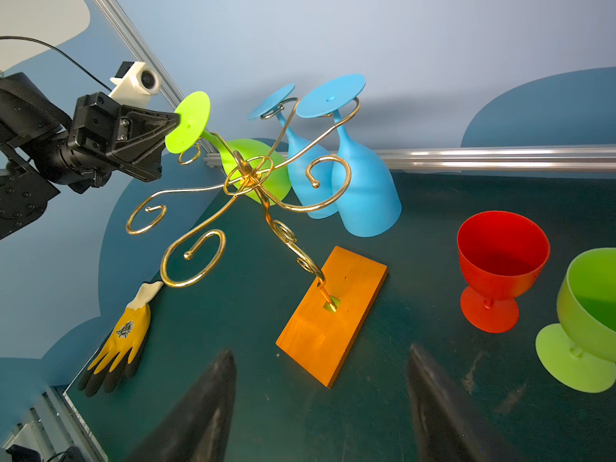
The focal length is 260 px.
Where in the image do you see the rack, and how far from the camera (in mm)? x=320, y=351, 450 mm
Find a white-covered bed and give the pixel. There isn't a white-covered bed in this view.
